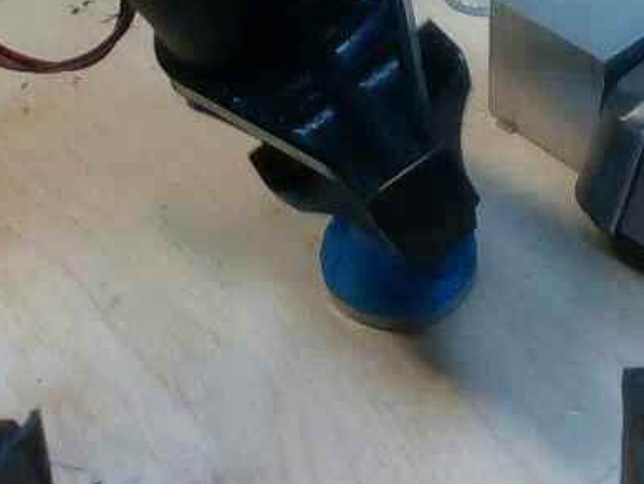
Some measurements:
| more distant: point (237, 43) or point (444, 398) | point (444, 398) |
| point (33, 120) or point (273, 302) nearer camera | point (273, 302) |
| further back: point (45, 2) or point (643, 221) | point (45, 2) |
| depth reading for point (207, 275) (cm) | 34.1 |
